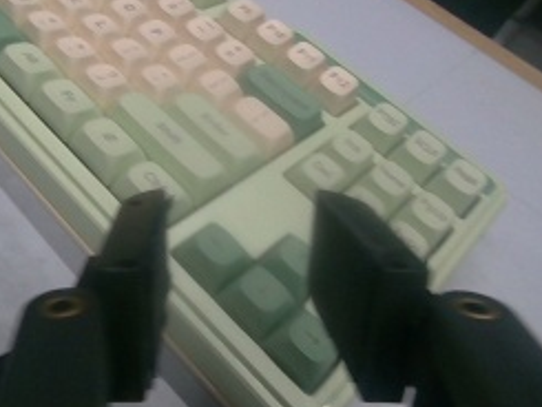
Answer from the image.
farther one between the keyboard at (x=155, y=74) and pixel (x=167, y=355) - the keyboard at (x=155, y=74)
